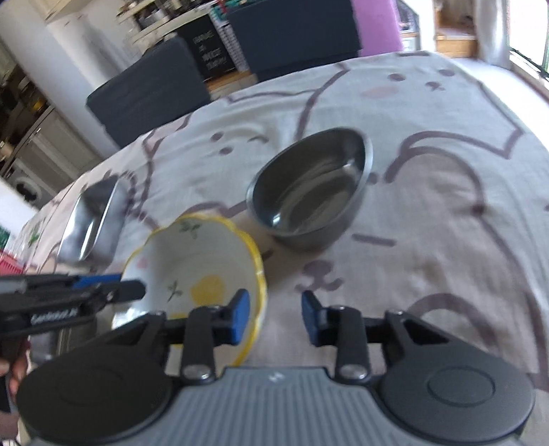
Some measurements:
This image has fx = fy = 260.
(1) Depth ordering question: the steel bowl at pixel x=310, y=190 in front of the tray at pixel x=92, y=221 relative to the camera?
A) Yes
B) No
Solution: A
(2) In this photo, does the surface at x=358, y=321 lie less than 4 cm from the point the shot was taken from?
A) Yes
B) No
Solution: B
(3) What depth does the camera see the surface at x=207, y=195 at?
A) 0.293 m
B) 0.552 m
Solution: A
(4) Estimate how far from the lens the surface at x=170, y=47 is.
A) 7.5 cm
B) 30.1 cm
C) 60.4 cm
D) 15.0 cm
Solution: C
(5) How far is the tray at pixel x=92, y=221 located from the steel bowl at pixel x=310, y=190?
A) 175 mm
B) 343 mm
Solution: B
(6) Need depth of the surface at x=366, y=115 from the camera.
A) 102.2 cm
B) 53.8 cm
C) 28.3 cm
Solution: C
